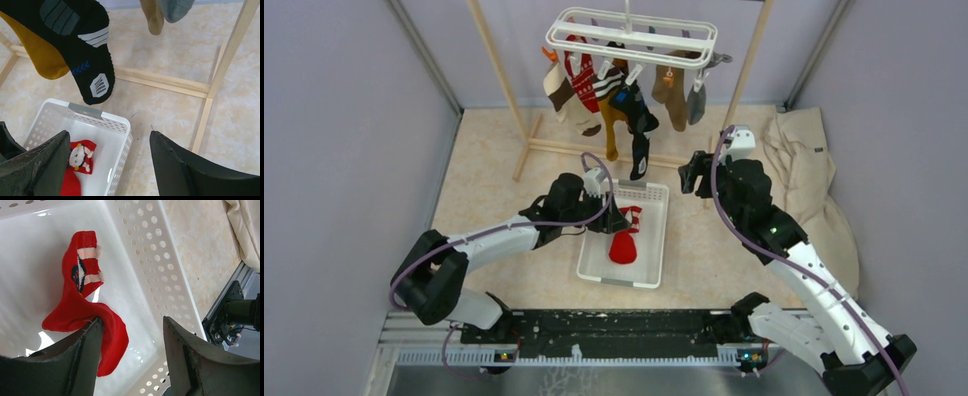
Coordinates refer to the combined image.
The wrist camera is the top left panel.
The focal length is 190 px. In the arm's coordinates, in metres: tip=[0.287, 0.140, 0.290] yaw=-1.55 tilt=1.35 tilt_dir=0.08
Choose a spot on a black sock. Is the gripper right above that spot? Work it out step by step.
Black sock: at (80, 44)
Going straight down, the gripper lands at: (148, 178)
Gap right in the picture ≈ -0.072 m
Gap up in the picture ≈ 0.180 m
Picture right, in the arm's axes = (cos(yaw), sin(yaw)) = (cos(-1.55), sin(-1.55)) = (0.021, -1.000)
Picture up, in the arm's axes = (-sin(yaw), cos(yaw)) = (1.000, 0.021)
Move = gap right · picture right + gap up · picture up = -0.072 · (0.021, -1.000) + 0.180 · (1.000, 0.021) = (0.178, 0.076) m
Target = tip + move = (0.287, 0.140) + (0.178, 0.076) = (0.465, 0.216) m
Distance to move = √(0.178² + 0.076²) = 0.194 m
Lined up (within 0.02 m)? 0.194 ≥ 0.02, so no
